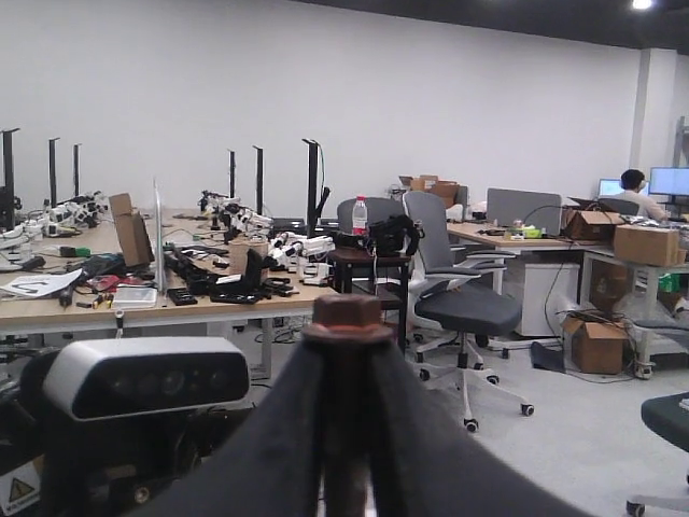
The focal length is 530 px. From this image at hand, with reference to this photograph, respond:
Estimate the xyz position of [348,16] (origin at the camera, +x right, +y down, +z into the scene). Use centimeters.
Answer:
(2.7, -165.4, 404.6)

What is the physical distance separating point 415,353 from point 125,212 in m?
1.80

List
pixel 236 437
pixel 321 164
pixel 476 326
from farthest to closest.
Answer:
pixel 476 326
pixel 321 164
pixel 236 437

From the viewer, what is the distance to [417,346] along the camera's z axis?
3.13 m

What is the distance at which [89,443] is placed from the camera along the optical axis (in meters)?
0.19

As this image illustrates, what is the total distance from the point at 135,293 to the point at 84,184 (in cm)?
236.3

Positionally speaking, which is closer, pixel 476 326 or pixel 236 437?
pixel 236 437

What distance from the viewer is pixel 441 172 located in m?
4.41

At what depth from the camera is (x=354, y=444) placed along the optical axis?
0.353ft

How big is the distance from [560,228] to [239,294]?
8.115ft

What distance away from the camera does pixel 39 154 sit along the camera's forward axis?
3566mm

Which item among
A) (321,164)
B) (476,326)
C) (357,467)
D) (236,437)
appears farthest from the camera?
(476,326)

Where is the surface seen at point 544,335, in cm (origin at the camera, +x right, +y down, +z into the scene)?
(128.1, 65.3, 341.2)

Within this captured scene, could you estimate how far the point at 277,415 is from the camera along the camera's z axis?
0.277 feet

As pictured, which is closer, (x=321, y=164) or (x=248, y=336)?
(x=321, y=164)

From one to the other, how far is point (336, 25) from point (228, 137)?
3.890 feet

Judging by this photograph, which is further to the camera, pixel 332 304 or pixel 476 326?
pixel 476 326

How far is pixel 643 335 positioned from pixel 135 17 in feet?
12.34

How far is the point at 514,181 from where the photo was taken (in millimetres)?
4596

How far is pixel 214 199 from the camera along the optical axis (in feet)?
11.61

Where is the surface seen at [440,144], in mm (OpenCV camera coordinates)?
(795, -736, 4372)

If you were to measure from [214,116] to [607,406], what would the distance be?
10.061 ft

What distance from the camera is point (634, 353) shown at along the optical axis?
9.810 ft
